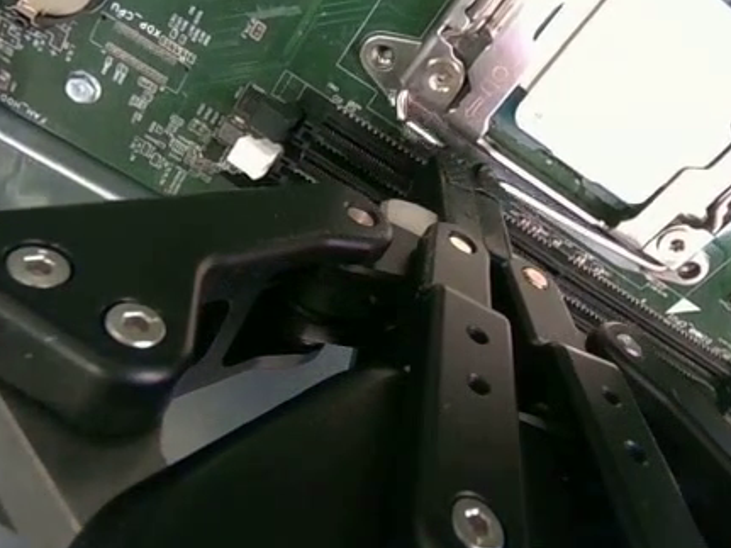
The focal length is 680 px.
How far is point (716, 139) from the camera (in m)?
0.145
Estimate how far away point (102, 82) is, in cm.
15.3
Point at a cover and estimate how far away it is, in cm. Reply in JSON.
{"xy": [665, 51], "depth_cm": 13.3}
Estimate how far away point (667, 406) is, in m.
0.105
